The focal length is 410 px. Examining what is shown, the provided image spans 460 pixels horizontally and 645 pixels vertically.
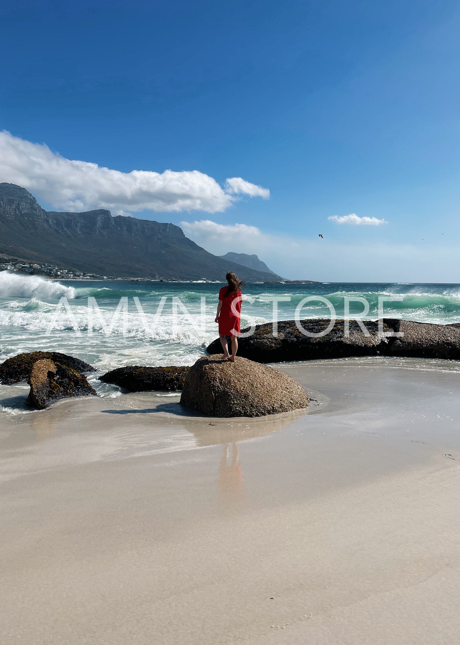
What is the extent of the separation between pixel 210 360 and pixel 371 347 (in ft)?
17.7

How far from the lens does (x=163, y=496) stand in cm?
268

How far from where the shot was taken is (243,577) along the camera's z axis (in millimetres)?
1835

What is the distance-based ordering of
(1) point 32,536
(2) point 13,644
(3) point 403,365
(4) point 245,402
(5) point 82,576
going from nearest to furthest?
(2) point 13,644 < (5) point 82,576 < (1) point 32,536 < (4) point 245,402 < (3) point 403,365

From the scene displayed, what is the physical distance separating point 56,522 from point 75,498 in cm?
31

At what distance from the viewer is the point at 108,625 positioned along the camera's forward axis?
157 centimetres

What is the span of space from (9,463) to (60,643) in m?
2.37

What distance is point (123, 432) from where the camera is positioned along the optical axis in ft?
14.5

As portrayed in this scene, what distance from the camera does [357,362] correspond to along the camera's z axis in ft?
29.8

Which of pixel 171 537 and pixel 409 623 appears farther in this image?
pixel 171 537

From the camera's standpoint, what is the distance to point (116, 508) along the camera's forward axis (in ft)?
8.23

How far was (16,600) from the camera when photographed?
1.72 m

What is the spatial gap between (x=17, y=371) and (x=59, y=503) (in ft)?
17.5

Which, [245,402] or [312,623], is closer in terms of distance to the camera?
[312,623]

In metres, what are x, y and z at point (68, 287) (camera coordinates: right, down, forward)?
(-17.41, -3.83, 43.94)

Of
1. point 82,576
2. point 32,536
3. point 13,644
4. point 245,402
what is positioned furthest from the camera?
point 245,402

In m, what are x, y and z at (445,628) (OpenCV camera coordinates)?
(0.82, 1.17, 1.55)

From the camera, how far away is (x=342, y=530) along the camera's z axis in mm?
2232

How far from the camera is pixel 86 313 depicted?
19797 millimetres

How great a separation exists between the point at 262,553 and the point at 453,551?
95 cm

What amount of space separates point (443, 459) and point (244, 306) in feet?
86.0

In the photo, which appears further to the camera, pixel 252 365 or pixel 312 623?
pixel 252 365

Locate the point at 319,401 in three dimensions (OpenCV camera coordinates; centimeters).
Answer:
(130, 115, 589)
